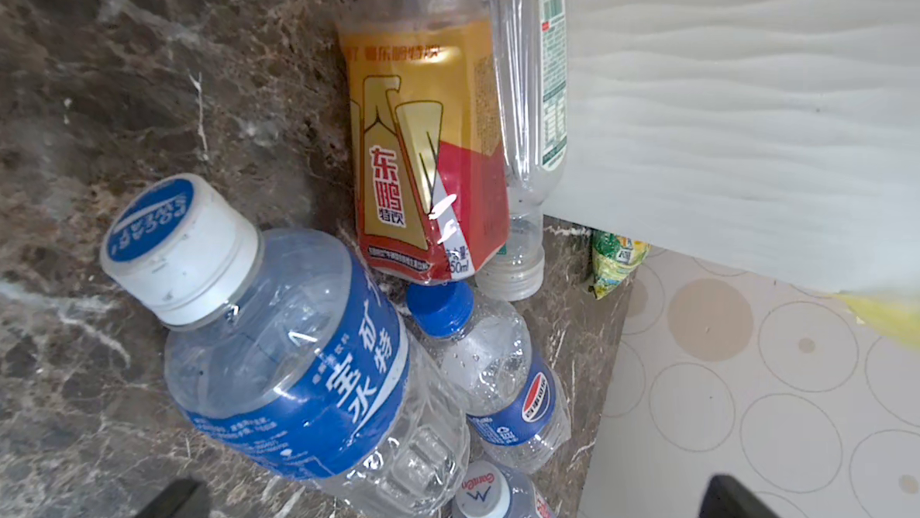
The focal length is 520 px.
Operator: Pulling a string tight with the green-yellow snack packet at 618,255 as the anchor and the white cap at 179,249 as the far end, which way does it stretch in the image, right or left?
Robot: left
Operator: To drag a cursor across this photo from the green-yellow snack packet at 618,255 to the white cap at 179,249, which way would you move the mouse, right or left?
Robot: left
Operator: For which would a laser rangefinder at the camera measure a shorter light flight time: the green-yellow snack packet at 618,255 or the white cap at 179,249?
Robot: the white cap
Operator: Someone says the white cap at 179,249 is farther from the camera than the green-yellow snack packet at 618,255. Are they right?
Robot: no
